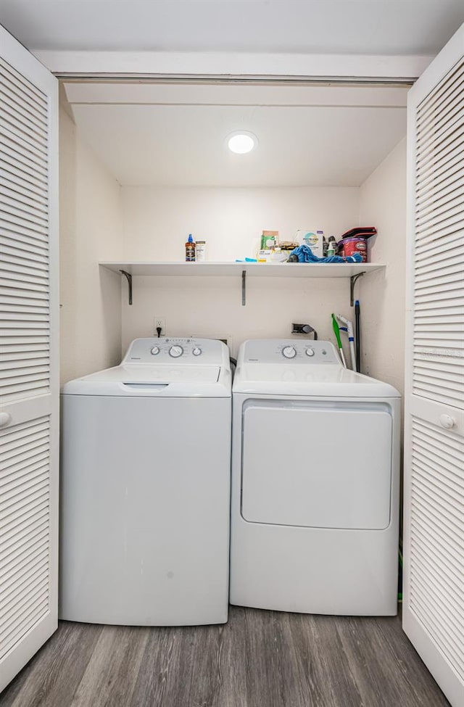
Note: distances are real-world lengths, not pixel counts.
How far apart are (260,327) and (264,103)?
1.18 metres

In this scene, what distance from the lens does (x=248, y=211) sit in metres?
2.10

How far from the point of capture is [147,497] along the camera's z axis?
128cm

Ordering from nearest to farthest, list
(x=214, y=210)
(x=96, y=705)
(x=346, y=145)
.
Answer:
1. (x=96, y=705)
2. (x=346, y=145)
3. (x=214, y=210)

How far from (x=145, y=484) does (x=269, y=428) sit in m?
0.55

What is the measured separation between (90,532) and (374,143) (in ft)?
7.49

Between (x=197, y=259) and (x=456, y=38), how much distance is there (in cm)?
139

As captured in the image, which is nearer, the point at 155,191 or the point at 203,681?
the point at 203,681

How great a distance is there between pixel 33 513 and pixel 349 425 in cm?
126

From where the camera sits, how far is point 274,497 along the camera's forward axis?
1341 mm

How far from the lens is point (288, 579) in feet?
4.46

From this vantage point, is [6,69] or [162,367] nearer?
[6,69]

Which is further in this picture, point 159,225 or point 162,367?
point 159,225

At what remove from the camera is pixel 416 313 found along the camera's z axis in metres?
1.22

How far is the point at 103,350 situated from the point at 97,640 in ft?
4.37

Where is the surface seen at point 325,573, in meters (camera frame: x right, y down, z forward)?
(0.40, 0.94, 1.35)

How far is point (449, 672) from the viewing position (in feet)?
3.34

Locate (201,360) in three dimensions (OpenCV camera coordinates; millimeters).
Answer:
(-179, 42, 1843)

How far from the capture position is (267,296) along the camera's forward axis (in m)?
2.11

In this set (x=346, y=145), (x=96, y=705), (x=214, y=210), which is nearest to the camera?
(x=96, y=705)

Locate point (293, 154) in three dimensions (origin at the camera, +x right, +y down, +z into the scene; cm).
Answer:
(34, -109, 174)

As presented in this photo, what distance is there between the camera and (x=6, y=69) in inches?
41.1

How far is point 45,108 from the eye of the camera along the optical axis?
46.6 inches
